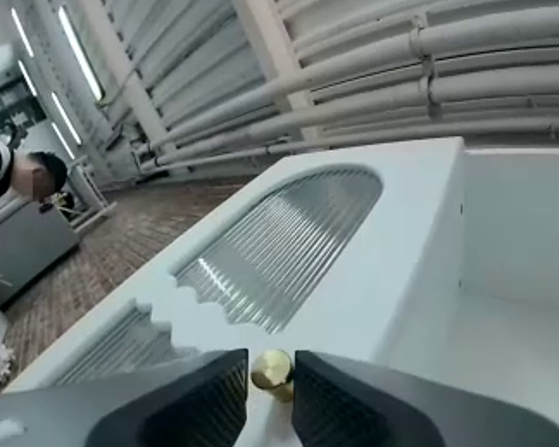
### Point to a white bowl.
not in frame

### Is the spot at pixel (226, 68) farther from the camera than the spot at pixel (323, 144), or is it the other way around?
spot at pixel (226, 68)

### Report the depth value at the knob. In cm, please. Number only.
11.1

